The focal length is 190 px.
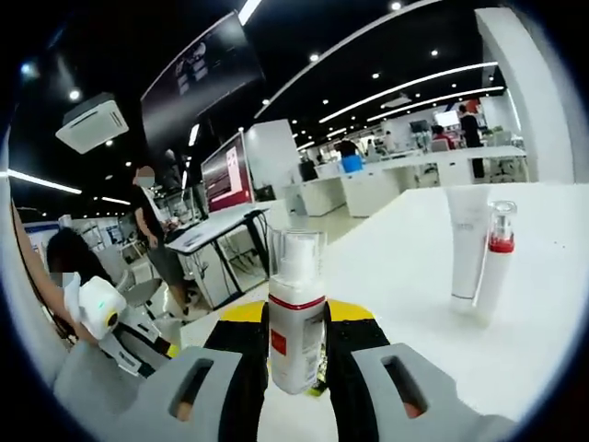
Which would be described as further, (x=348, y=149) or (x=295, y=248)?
(x=348, y=149)

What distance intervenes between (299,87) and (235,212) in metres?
3.938

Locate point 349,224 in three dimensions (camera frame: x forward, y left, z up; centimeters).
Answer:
(294.8, -82.5, -10.3)

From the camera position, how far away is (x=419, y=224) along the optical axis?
516 millimetres

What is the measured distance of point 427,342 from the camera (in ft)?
0.576

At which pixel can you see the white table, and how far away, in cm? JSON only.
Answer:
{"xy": [404, 275], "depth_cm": 33.5}

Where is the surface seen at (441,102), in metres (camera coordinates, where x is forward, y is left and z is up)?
(3.677, -4.175, 3.305)

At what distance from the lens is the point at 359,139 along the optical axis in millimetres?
5005

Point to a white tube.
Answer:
(467, 241)

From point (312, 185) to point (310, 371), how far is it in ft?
12.297

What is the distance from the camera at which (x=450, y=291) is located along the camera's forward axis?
0.235 meters

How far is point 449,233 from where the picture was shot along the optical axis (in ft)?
1.298

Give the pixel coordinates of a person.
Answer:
[152, 230]

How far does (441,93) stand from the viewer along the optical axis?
352.4cm

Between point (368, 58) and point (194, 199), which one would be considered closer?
point (194, 199)

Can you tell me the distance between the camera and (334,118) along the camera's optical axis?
493.4cm

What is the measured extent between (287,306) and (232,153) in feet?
1.937

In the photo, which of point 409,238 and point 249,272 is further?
point 249,272

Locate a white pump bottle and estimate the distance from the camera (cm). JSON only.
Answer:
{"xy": [295, 319], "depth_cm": 9.5}

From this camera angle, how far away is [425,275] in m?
0.303

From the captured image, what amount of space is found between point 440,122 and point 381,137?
1862 mm
